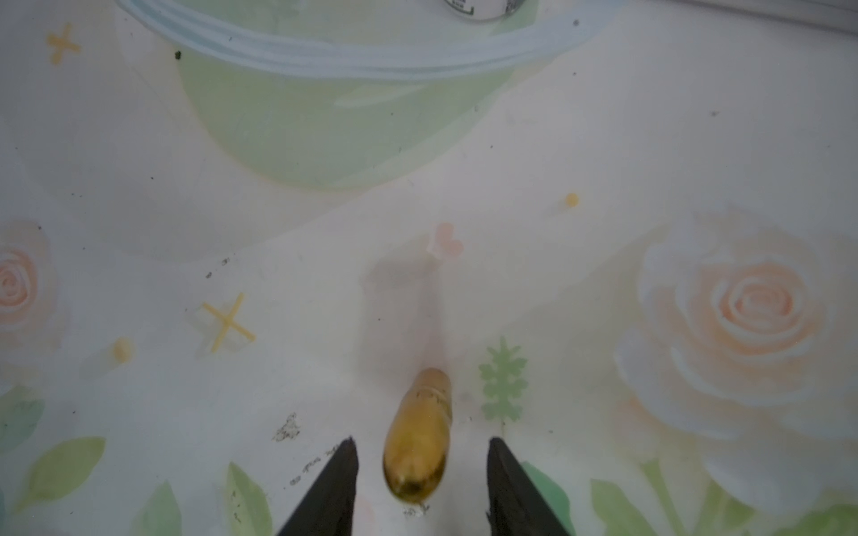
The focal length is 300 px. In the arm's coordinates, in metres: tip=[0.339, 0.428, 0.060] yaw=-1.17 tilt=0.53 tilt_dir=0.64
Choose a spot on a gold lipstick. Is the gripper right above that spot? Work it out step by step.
Gold lipstick: pixel (420, 418)
Going straight down, the gripper lands at: (423, 451)
Error right in the picture: about 0.000 m
Error up in the picture: about 0.012 m
Picture right, in the arm's axes = (cos(yaw), sin(yaw)) = (cos(-1.17), sin(-1.17)) = (0.390, -0.921)
Picture up, in the arm's axes = (-sin(yaw), cos(yaw)) = (0.921, 0.390)
Move = error right * picture right + error up * picture up = 0.000 * (0.390, -0.921) + 0.012 * (0.921, 0.390) = (0.011, 0.005) m
Target = tip + move = (0.339, 0.428) + (0.011, 0.005) = (0.350, 0.433) m
Length of the move = sqrt(0.011^2 + 0.005^2) = 0.012 m
Lined up (within 0.02 m)? 0.012 < 0.02, so yes
